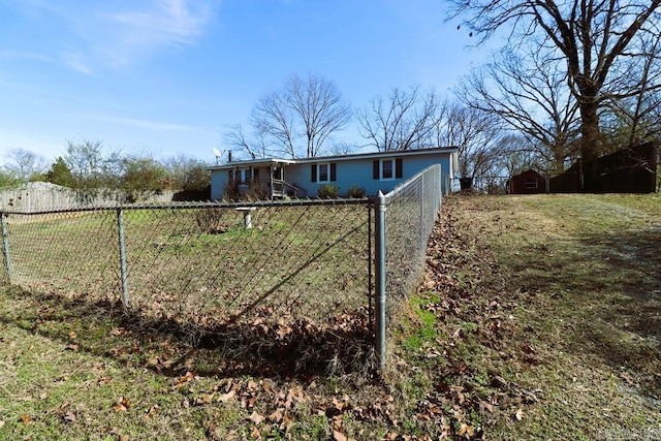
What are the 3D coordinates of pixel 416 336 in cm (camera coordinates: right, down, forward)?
(74, 99, 284)

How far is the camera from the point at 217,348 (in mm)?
2939

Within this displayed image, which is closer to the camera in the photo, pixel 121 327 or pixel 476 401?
pixel 476 401

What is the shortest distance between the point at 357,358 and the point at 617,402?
166cm

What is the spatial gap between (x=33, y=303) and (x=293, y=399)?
3.94m

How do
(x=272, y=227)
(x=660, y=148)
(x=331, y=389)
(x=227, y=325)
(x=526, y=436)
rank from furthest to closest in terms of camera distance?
(x=660, y=148) → (x=272, y=227) → (x=227, y=325) → (x=331, y=389) → (x=526, y=436)

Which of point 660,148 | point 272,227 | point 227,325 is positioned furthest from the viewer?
point 660,148

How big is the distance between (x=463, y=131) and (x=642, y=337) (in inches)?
1318

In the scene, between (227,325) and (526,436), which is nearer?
(526,436)

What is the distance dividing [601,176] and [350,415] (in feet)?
56.2

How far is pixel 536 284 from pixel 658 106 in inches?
574

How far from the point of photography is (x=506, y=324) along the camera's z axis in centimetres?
303

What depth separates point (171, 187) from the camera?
24.7 meters

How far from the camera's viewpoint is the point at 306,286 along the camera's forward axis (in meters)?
3.98

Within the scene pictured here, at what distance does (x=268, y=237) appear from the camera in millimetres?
7055

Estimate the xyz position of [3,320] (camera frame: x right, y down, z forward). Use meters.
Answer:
(-3.61, 1.11, 3.66)

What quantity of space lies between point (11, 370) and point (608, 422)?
170 inches

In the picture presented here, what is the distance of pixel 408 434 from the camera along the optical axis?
1.94 m

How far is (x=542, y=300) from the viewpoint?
3.46 metres

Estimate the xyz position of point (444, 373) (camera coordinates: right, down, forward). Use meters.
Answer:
(0.83, 1.12, 2.42)

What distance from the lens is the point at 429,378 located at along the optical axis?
238 cm

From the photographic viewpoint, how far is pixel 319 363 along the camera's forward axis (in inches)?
101

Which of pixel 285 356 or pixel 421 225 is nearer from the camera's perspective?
pixel 285 356
